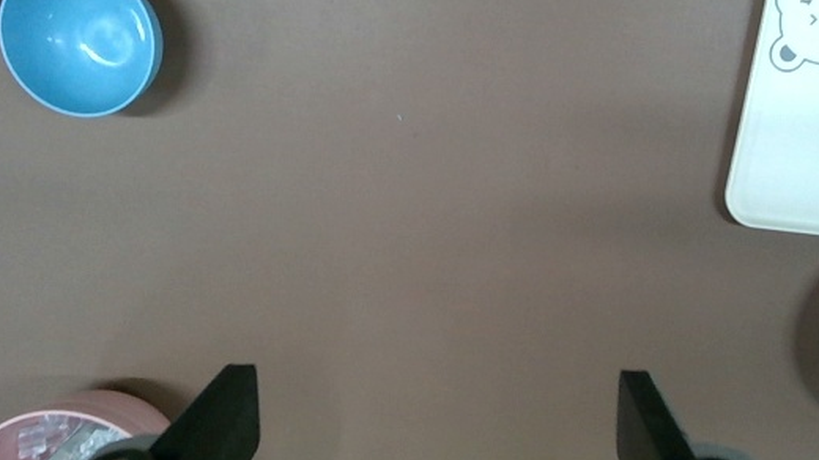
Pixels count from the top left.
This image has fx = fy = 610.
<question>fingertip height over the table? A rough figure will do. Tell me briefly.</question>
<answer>To bring its tips level with the table, the hand must descend 0.44 m.</answer>
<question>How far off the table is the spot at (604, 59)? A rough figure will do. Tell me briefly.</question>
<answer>The spot at (604, 59) is 0.00 m above the table.</answer>
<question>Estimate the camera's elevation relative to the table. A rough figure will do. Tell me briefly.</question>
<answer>The camera is 0.59 m above the table.</answer>
